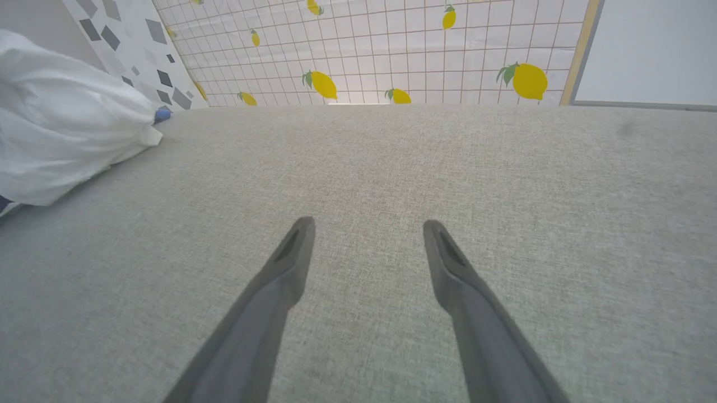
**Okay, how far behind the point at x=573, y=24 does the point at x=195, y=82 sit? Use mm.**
It's 513 mm deeper.

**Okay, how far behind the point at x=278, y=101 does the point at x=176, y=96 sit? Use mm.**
It's 174 mm deeper.

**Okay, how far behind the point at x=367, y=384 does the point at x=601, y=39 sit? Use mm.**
It's 599 mm deeper.

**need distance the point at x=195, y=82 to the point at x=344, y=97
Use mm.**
Looks like 649 mm.

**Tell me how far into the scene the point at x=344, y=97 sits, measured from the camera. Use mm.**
Its depth is about 904 mm.

